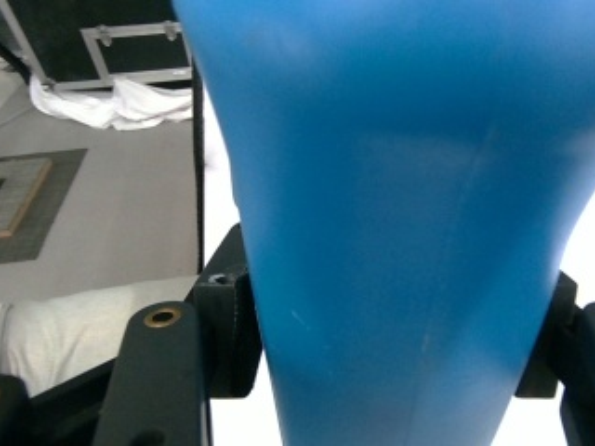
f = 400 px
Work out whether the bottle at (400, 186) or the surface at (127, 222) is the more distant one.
surface at (127, 222)

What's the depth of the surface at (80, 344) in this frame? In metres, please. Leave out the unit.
0.44

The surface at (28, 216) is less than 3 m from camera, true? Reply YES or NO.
YES

